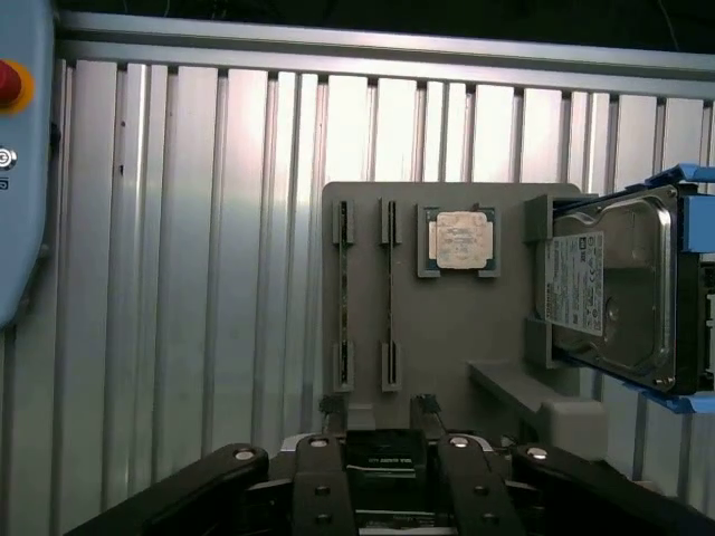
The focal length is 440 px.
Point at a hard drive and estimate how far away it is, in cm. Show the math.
Pixel: (623, 306)
Edges: (626, 379), (628, 192)
Span in pixels = sqrt((628 - 626)^2 + (379 - 192)^2) = 187 px
Actual span ≈ 10.2 cm
Depth = focal length * actual span / span in pixels = 440 * 10.2 / 187 = 24.0 cm
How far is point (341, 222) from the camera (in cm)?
32.4
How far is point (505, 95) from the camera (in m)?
0.35
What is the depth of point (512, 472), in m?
0.10
